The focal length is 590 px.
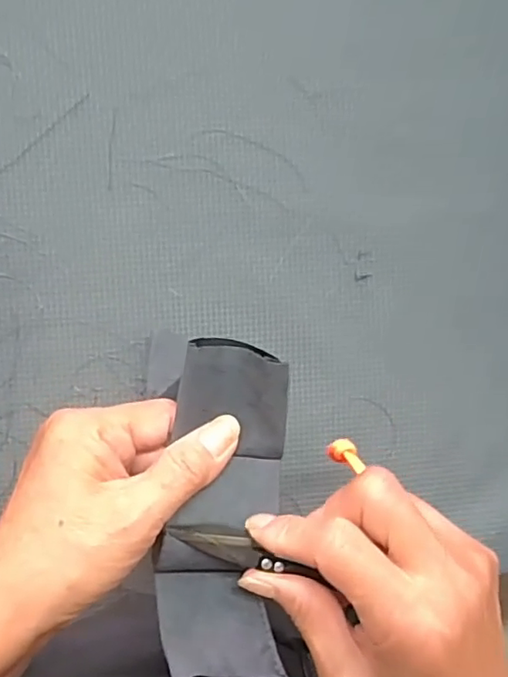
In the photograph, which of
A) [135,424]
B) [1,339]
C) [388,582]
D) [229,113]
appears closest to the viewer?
[388,582]

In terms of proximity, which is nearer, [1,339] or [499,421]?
[1,339]

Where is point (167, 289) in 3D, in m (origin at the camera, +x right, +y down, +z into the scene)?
(-0.048, -0.027, 0.329)

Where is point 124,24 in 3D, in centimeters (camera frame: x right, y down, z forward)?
(-7.1, -16.9, 33.1)

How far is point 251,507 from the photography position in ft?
0.739

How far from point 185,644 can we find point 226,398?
92 mm

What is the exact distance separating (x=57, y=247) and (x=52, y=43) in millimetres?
109

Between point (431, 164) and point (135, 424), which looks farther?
point (431, 164)

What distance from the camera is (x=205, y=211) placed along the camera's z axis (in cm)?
33.5

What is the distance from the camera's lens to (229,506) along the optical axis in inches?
8.81

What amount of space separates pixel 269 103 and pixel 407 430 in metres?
0.205

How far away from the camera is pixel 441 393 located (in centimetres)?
35.7

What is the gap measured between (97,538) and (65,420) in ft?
0.146

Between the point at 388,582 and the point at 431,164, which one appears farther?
the point at 431,164

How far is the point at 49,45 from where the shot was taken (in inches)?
12.73

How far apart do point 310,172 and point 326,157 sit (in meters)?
0.012

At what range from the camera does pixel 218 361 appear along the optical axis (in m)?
0.223

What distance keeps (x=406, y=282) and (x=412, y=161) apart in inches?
2.75

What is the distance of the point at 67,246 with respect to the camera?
1.043ft

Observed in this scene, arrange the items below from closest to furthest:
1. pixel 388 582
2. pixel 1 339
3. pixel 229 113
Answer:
1. pixel 388 582
2. pixel 1 339
3. pixel 229 113

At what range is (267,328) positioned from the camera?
1.120 ft

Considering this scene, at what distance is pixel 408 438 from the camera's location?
0.356 m

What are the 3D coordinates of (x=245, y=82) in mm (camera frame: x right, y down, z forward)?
(-6, -142, 342)
